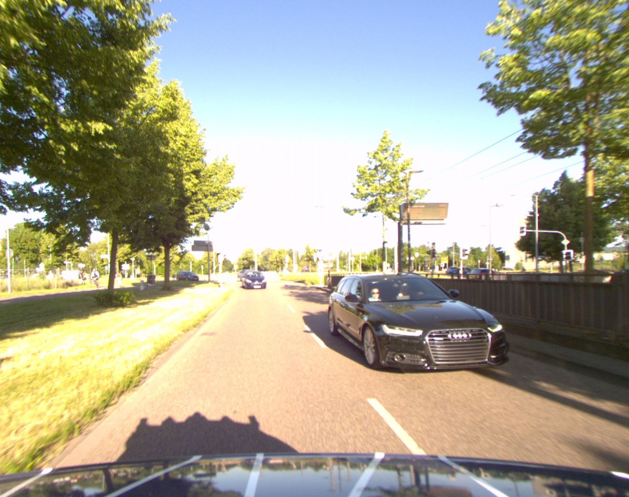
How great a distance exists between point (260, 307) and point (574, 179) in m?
55.4

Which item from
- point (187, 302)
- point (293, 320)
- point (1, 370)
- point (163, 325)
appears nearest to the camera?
point (1, 370)

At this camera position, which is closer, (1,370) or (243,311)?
(1,370)

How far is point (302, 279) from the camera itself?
3772 cm

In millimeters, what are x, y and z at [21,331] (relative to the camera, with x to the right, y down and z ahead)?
(-8501, 2371, 8876)

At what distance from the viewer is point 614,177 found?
62.3 feet

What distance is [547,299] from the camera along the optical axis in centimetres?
680

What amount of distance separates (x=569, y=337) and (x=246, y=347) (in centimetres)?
583

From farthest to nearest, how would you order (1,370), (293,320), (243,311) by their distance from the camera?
(243,311) > (293,320) > (1,370)

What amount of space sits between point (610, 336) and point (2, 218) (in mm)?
12986

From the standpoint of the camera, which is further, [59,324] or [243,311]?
[243,311]

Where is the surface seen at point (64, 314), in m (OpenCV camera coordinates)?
(-9.57, 2.49, 11.97)

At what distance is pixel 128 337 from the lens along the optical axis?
7.75m

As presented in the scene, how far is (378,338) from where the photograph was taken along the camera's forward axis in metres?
5.84

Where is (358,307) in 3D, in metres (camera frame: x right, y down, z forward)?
(0.77, 1.15, 6.97)

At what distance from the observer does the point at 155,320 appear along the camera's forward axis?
34.1 feet

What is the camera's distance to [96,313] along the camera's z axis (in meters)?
12.3

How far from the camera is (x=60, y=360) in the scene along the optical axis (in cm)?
580

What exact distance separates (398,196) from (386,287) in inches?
406

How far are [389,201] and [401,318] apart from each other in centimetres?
1181

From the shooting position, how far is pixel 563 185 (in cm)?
4884

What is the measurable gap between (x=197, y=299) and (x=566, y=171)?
160ft

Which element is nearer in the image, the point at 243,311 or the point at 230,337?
the point at 230,337
